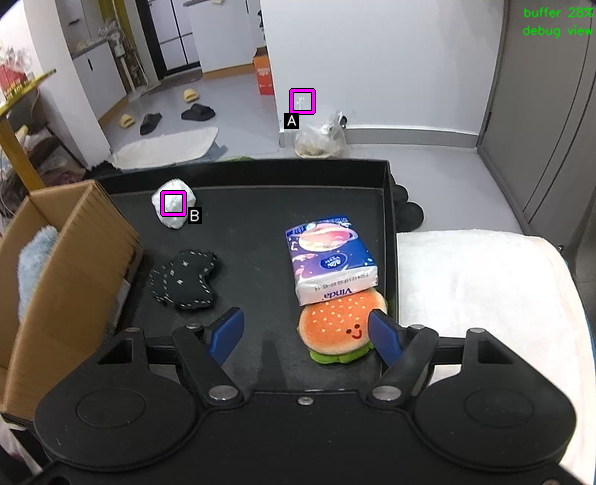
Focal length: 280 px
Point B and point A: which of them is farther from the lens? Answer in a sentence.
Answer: Looking at point B and point A, the one further back is point A.
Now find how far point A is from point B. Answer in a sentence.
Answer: The Euclidean distance from point B to point A measures 31.4 inches.
